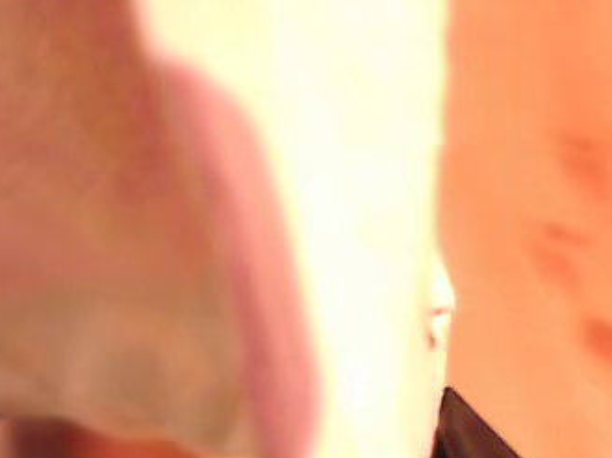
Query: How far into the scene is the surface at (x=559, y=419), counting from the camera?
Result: Maybe 0.46 meters.
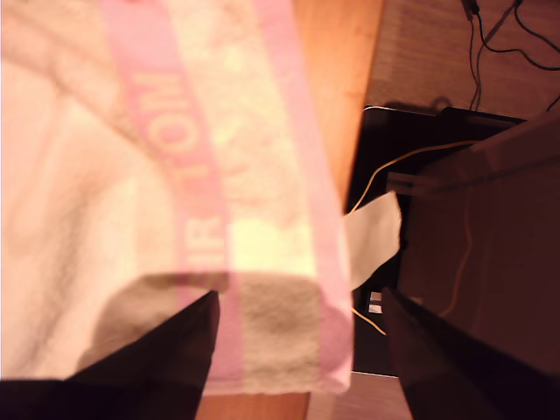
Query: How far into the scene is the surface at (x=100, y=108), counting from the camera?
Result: Maybe 0.14 meters.
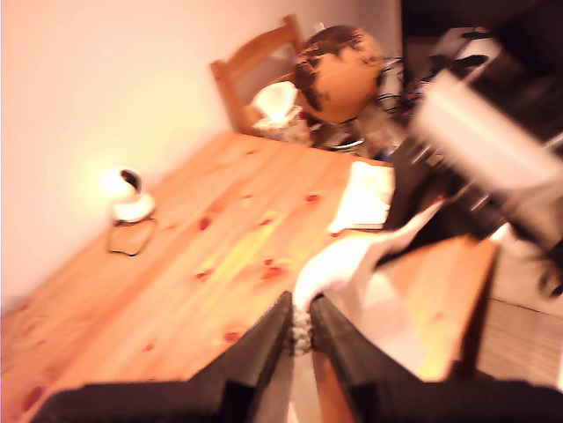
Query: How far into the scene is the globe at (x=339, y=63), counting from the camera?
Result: Maybe 0.98 meters.
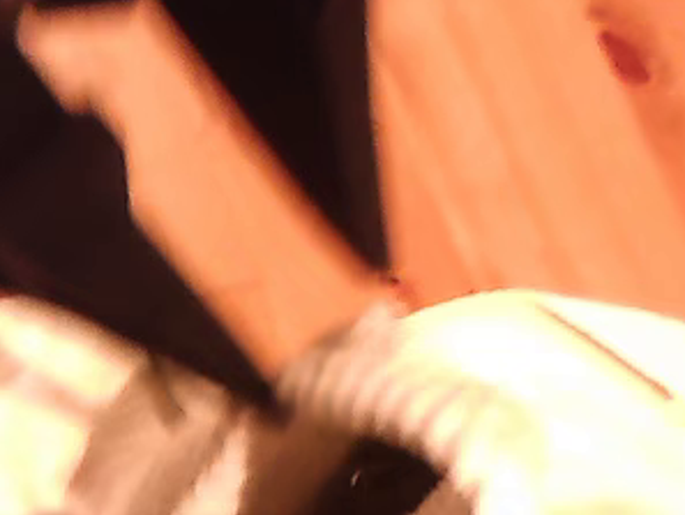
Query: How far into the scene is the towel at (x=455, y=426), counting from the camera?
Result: Maybe 0.14 meters.
